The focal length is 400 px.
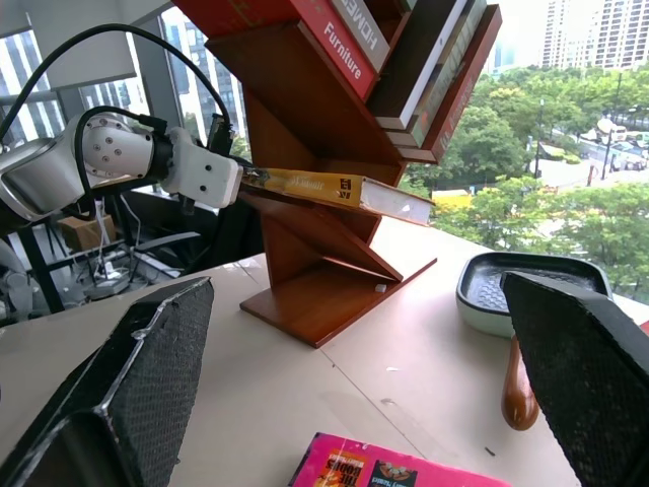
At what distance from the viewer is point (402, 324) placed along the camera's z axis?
494 millimetres

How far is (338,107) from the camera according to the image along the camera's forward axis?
0.429 m

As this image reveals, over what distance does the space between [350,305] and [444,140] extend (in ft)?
0.785

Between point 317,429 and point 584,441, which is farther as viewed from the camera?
point 317,429

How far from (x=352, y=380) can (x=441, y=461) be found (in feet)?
0.399

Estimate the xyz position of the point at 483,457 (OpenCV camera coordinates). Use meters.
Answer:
(0.128, 0.167, 0.307)

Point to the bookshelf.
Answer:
[325,274]

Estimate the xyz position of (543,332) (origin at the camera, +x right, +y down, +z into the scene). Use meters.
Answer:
(0.048, 0.019, 0.084)

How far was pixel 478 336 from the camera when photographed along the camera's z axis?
0.458 m

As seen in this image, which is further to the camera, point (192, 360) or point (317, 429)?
point (317, 429)

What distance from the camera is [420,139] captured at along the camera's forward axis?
0.461 m

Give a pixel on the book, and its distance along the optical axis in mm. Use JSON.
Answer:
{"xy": [335, 191], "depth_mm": 355}

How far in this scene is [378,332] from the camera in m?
0.481

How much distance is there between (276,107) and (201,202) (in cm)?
17.3

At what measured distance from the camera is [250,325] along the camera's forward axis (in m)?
0.524

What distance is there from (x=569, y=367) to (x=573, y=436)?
12 mm

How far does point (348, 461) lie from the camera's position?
0.944 feet

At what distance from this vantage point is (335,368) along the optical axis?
430 mm

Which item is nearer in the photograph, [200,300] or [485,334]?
[200,300]
